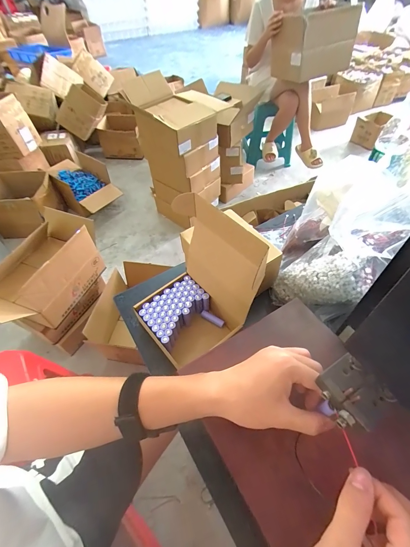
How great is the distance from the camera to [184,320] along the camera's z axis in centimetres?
52.2

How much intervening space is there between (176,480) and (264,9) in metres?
2.396

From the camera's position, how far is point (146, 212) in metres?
1.797

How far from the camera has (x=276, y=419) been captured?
26.9 centimetres

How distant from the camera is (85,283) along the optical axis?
1.078 m

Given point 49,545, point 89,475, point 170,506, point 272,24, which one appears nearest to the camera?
point 49,545

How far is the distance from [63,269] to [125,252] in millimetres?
628

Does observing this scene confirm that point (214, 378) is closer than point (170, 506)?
Yes

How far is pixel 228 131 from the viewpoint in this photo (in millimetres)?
1492

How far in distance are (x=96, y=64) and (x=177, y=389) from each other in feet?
8.834

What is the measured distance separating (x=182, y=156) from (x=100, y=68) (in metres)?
1.524

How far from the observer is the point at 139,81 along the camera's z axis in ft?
4.923

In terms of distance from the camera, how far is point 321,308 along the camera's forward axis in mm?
474

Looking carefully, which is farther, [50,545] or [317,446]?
[50,545]

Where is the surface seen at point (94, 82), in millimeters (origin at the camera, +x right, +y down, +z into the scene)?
(-914, -1579, 2169)

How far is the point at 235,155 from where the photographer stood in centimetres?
161.7

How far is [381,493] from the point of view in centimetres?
21.7

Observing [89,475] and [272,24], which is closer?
[89,475]

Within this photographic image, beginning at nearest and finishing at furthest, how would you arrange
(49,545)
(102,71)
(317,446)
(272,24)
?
(317,446) → (49,545) → (272,24) → (102,71)

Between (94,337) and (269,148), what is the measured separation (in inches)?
68.96

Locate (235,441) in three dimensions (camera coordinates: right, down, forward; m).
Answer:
(0.035, 0.190, 0.297)

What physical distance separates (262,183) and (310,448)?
6.233 ft

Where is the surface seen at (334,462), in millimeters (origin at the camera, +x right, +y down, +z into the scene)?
(135, 196, 272)
